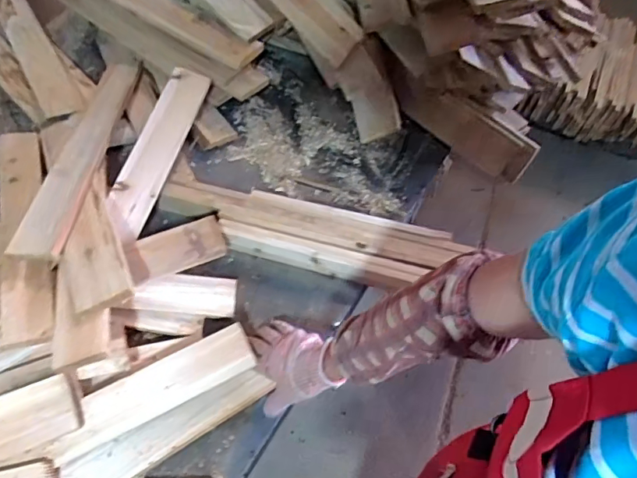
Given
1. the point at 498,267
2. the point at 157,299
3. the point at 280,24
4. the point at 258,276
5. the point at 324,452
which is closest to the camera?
the point at 498,267

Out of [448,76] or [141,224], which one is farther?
[448,76]

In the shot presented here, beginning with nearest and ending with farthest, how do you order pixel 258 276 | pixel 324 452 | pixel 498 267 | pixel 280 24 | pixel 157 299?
pixel 498 267 < pixel 157 299 < pixel 258 276 < pixel 280 24 < pixel 324 452

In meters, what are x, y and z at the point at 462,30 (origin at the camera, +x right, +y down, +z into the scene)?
(0.220, -0.316, 0.804)

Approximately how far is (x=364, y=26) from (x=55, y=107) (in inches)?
24.64

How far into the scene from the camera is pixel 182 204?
0.843 m

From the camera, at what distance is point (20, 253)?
0.627m

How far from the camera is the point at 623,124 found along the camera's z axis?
5.169 feet

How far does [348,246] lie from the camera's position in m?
0.787

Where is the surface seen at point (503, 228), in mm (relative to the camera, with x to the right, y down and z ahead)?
(654, -20, 1752)

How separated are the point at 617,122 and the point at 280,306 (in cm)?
134.8

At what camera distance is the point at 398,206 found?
2.926 feet

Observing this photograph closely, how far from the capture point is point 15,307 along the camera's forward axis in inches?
22.96

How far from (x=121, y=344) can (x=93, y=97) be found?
1.954 feet

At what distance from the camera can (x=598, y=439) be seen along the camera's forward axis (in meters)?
0.236

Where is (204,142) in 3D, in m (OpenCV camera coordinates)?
(-0.235, -0.188, 0.974)

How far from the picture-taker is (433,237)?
2.608ft

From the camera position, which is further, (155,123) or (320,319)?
(155,123)

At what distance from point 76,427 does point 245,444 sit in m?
0.231

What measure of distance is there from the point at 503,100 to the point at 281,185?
0.429 meters

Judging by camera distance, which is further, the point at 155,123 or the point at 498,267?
the point at 155,123

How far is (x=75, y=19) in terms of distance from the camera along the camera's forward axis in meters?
1.210

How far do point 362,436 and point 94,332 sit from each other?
92.8cm
